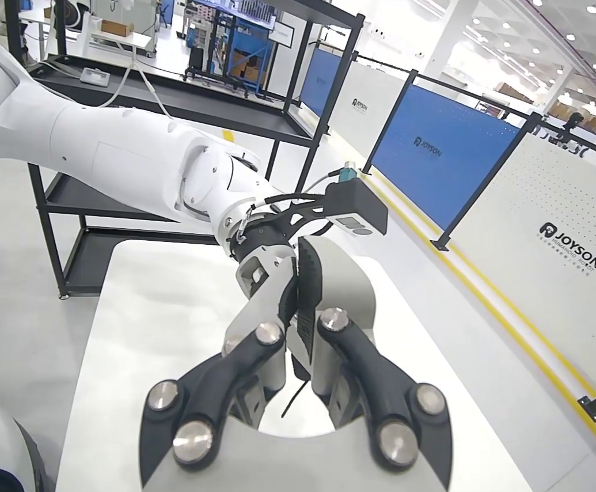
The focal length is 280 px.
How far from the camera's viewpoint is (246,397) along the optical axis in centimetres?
7.9

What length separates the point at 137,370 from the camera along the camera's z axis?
350 millimetres

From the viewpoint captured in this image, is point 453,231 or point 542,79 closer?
point 453,231

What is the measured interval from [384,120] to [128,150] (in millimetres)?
2066

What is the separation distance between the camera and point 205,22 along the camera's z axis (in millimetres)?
2346

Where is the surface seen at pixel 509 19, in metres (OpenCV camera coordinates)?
(3.388, -3.619, 3.982)

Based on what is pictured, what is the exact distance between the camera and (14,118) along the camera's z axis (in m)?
0.269

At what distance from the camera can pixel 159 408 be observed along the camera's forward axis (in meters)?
0.072

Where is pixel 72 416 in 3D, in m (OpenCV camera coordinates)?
(-0.235, 0.178, 0.296)

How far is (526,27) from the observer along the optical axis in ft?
13.167

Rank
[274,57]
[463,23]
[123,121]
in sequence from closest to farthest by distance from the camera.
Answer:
[123,121], [274,57], [463,23]

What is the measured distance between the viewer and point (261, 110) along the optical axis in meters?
0.900

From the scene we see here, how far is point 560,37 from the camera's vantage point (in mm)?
3870

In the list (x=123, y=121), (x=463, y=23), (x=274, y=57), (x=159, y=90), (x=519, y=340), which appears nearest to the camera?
(x=123, y=121)

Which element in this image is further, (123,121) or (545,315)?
(545,315)

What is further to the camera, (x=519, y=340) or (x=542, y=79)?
(x=542, y=79)

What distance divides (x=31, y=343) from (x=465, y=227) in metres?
1.990

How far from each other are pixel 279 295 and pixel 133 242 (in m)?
0.479

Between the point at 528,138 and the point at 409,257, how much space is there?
3.044ft

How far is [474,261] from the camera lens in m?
1.594

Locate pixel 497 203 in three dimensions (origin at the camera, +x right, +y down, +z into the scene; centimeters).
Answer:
(108.1, -22.5, 146.3)

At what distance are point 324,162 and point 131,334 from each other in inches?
84.61

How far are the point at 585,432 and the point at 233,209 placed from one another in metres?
2.093
